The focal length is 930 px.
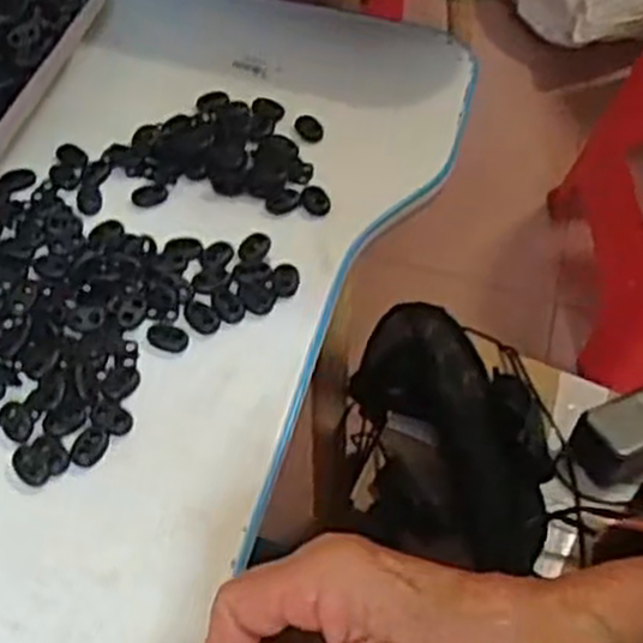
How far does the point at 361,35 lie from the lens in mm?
666

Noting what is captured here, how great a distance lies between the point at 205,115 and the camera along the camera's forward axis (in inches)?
22.79

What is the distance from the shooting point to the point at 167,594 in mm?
392

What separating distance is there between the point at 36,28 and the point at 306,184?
188mm

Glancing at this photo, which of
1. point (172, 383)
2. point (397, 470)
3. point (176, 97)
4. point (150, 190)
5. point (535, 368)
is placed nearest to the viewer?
point (172, 383)

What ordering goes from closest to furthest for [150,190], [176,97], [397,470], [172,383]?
[172,383]
[150,190]
[176,97]
[397,470]

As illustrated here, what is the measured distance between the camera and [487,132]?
5.437 feet

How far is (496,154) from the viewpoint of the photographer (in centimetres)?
166.6

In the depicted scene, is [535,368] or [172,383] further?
[535,368]

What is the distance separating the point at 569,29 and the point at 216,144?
1377 mm

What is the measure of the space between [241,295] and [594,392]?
0.535m

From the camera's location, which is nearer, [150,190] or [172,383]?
[172,383]

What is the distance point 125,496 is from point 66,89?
0.295m

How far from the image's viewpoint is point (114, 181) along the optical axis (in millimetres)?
534

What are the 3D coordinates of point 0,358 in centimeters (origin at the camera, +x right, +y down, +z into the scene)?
(-16.1, 1.8, 44.9)

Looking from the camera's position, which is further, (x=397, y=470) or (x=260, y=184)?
(x=397, y=470)

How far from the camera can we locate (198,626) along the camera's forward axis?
387 mm

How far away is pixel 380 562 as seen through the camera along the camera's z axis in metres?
0.321

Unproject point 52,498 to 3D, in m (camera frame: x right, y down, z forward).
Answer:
(-0.123, 0.081, 0.411)

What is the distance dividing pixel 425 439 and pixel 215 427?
46.5 cm

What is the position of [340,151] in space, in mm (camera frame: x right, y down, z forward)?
(9, -104, 582)

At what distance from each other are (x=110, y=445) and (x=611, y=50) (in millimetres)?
1645

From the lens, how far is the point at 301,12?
67.2 centimetres
